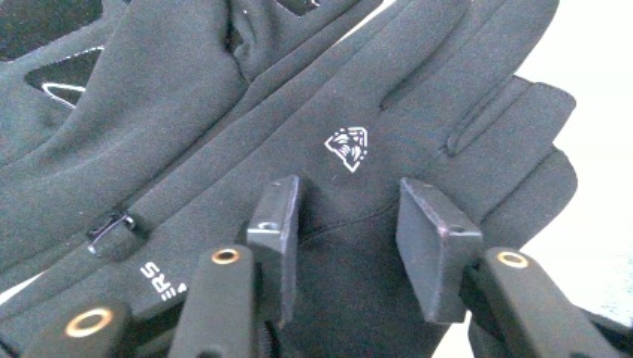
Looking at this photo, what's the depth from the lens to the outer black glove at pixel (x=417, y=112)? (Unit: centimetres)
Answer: ~11.6 cm
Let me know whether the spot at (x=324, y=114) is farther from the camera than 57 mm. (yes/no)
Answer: yes
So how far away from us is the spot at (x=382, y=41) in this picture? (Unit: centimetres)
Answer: ~11.7 cm
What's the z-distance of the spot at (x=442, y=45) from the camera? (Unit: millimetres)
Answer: ~121 mm
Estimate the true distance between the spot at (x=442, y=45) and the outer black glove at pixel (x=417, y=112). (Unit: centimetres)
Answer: ~2.9 cm
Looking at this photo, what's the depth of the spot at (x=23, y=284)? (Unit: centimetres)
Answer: ~9.6 cm
